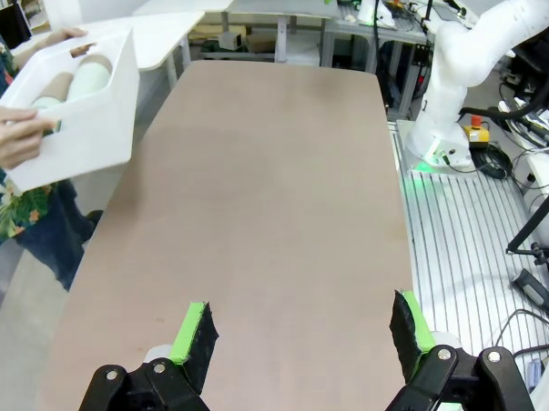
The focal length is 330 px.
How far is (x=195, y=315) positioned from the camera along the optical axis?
0.386 ft

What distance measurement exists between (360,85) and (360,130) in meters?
0.23

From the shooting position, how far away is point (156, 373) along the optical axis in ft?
0.29

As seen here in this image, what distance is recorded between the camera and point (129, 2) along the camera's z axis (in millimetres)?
1895

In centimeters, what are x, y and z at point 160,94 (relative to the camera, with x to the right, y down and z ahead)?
(-90.7, -89.3, 243.5)

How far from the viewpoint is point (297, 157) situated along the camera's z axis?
2.356ft

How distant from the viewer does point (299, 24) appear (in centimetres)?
228.9

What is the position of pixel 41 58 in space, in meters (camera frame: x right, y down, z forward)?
(-0.477, -0.304, 0.509)

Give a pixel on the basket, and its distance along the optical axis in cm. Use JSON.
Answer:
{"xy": [86, 133], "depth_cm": 41.8}

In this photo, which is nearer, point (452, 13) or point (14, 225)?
point (14, 225)

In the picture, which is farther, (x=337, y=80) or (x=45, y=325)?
(x=45, y=325)

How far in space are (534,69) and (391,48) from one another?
1206 millimetres

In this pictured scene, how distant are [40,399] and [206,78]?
917 millimetres

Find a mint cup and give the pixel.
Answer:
(93, 71)

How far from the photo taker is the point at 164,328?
1.564 ft

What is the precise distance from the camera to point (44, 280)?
4.730 feet

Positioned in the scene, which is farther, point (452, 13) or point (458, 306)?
point (452, 13)

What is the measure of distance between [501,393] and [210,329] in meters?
0.11

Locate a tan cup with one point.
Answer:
(53,85)

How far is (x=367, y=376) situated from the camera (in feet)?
1.42
